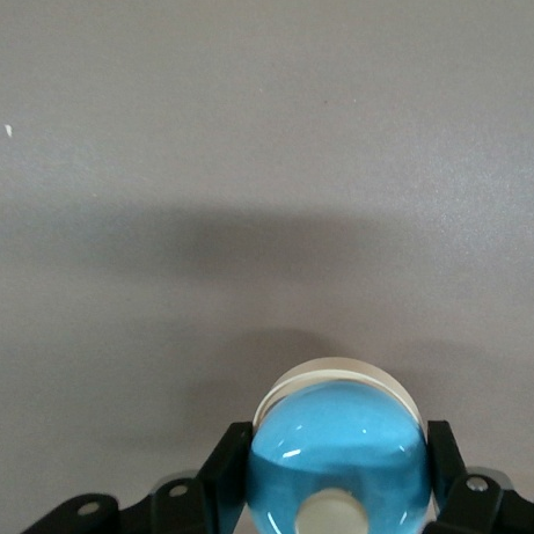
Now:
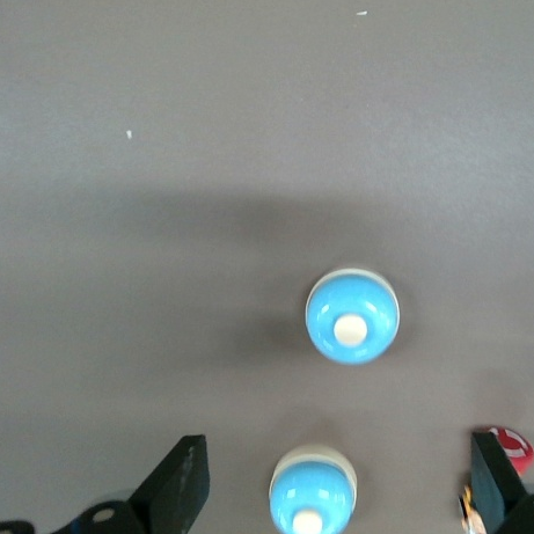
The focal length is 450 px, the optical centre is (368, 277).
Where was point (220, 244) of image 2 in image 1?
[139, 292]
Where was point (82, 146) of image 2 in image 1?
out of view
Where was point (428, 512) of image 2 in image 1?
out of view
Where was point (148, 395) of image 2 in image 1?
[26, 508]
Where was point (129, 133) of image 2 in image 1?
[8, 129]
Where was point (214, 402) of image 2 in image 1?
hidden
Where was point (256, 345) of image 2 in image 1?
[188, 437]
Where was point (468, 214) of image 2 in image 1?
[494, 258]
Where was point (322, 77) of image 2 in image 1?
[292, 59]
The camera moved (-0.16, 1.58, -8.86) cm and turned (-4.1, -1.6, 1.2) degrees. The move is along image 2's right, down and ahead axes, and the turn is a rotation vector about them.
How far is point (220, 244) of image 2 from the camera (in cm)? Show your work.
In image 1: (139, 292)
Lens distortion: small
Without the rotation = (139, 292) rotated by (4.1, 1.6, -1.2) degrees = (155, 264)
Disparity in x = 155 - 220 = -65 px
Pixels from centre = 155 - 368 = -213 px
Depth = (focal length · move right - pixels from centre · move ahead) / disparity = (450 · (-0.16) - (-213) · (-8.86)) / (-65) = (-72 - 1887.18) / (-65) = -1959.18 / (-65) = 30.1 cm
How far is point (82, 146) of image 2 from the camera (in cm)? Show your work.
In image 1: out of view, so can't triangulate
Depth ≈ 28.7 cm
